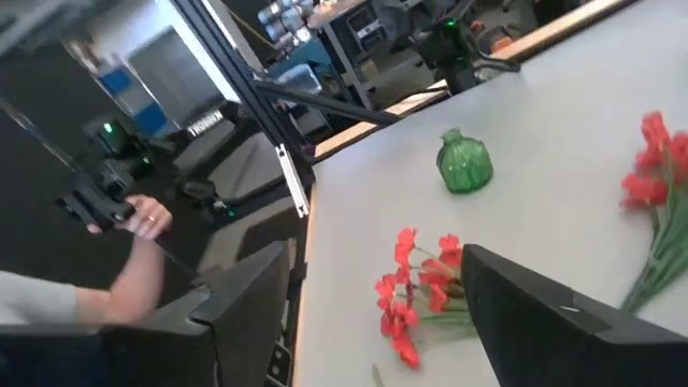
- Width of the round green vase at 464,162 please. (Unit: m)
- Measured across, the round green vase at 464,162 comes to 0.061 m.
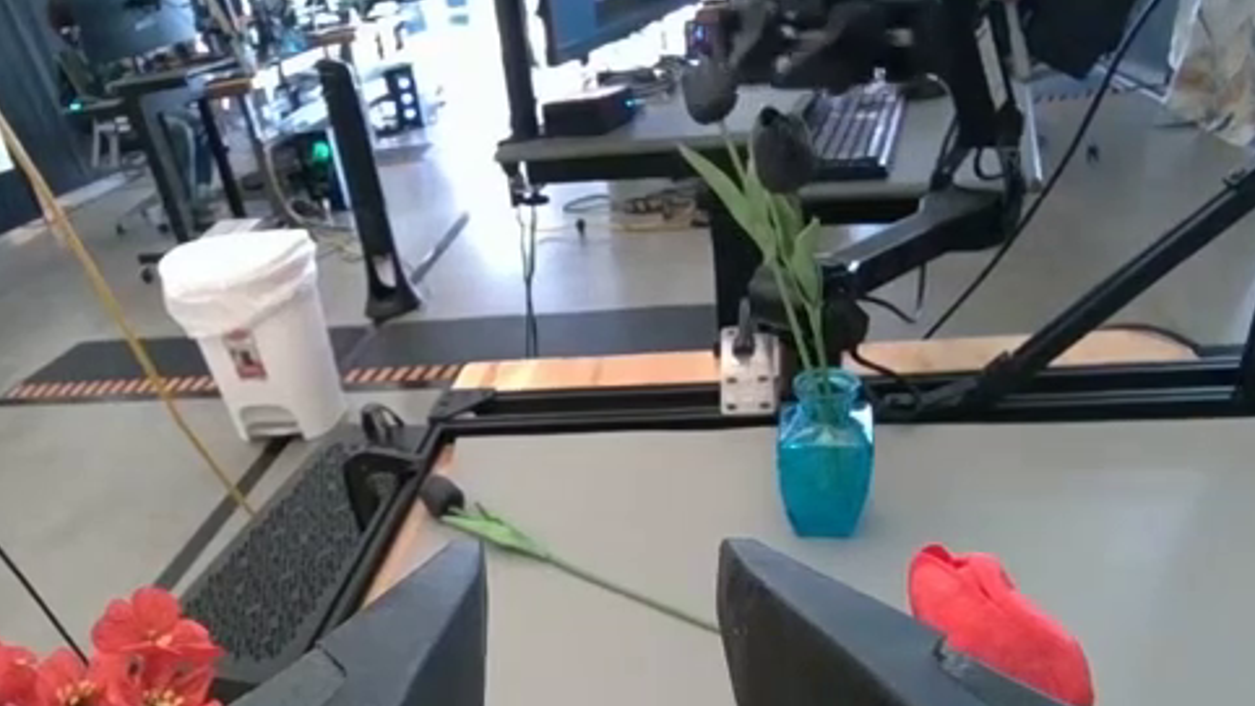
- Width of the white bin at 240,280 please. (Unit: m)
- Measured across, the white bin at 240,280 comes to 0.367 m.
